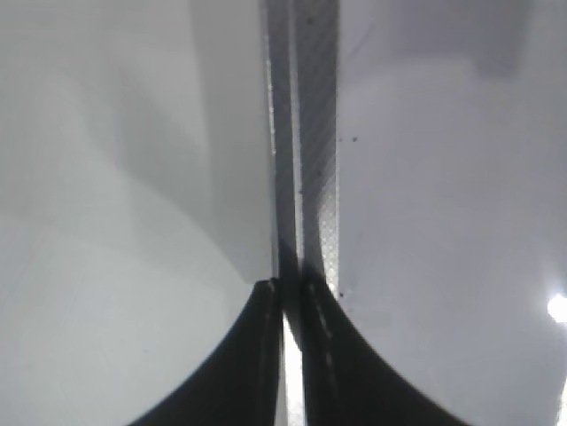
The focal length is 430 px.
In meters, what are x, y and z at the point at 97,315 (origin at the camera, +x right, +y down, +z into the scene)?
(-0.056, 0.035, 0.133)

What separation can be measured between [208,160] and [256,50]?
3.1 centimetres

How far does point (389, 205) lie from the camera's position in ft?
0.384

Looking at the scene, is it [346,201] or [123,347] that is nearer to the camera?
[346,201]

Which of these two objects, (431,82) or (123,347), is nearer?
(431,82)

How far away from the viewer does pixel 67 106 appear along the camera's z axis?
0.357ft

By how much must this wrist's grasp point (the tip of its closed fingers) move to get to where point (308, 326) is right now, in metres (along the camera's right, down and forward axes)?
(0.003, -0.008, -0.026)

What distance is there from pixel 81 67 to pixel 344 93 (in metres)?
0.063

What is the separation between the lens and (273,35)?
0.324 feet

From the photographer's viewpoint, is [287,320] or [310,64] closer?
[310,64]

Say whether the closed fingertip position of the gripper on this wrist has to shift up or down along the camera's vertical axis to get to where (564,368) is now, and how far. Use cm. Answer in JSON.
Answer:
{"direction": "down", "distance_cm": 2.4}

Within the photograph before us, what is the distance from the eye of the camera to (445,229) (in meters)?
0.122

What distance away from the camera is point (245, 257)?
0.129m

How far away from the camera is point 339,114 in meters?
0.105

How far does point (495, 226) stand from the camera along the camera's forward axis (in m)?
0.123

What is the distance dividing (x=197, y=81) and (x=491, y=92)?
7.3 centimetres

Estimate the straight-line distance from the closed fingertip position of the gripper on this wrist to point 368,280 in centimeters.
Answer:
2.6

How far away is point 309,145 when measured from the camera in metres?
0.106

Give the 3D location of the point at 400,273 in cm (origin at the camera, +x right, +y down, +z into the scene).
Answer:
(3.4, 2.2, 12.7)

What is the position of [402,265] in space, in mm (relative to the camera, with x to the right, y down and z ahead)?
(34, 19, 126)

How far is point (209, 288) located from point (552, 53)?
0.112 meters

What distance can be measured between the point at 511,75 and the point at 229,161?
0.073m

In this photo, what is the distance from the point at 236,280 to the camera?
0.434 feet

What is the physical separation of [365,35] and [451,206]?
0.051m

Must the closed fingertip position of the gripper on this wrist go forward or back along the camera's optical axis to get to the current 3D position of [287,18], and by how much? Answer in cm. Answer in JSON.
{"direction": "back", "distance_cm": 2.3}
